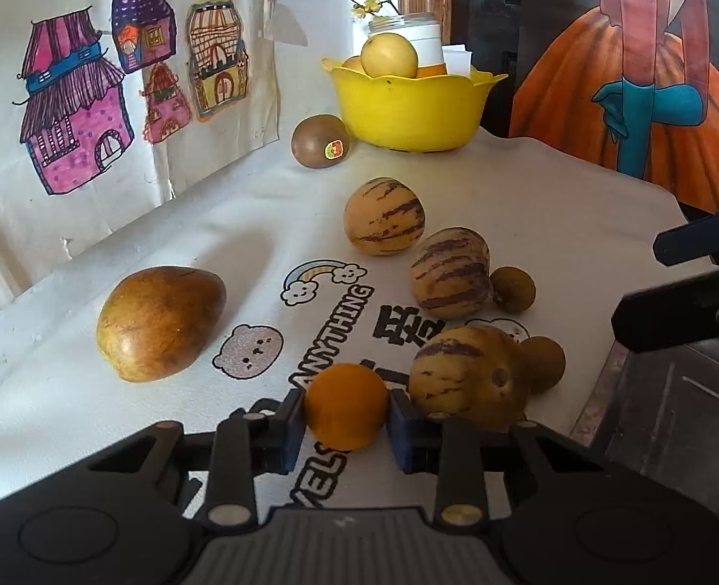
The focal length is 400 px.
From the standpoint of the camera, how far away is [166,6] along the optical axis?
0.671 feet

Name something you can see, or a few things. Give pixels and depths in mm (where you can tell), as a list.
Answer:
- yellow bowl (411,110): 377 mm
- kiwi (320,140): 375 mm
- small orange fruit (346,404): 135 mm
- brown mango (161,322): 157 mm
- metal tray (678,424)
- pale yellow fruit (389,55): 332 mm

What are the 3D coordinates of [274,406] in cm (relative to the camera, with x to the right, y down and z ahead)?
(-3.8, 5.2, 17.1)

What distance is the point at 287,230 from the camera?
29.7 centimetres

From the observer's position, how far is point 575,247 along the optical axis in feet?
0.94

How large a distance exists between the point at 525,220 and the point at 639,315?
9.18 inches

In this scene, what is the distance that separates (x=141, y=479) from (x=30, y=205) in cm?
19.4

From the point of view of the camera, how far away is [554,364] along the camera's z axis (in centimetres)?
16.4

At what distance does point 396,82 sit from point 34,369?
383 millimetres

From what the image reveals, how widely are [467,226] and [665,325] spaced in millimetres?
220

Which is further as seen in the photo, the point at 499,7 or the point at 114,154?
the point at 499,7

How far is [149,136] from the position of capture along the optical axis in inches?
9.10

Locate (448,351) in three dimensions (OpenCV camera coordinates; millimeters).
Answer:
(33, 21, 142)

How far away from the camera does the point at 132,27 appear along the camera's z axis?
0.18 m

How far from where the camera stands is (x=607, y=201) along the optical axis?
369 millimetres

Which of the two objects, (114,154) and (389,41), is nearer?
(114,154)

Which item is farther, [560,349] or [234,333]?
[234,333]

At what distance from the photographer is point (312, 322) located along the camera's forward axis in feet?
0.71
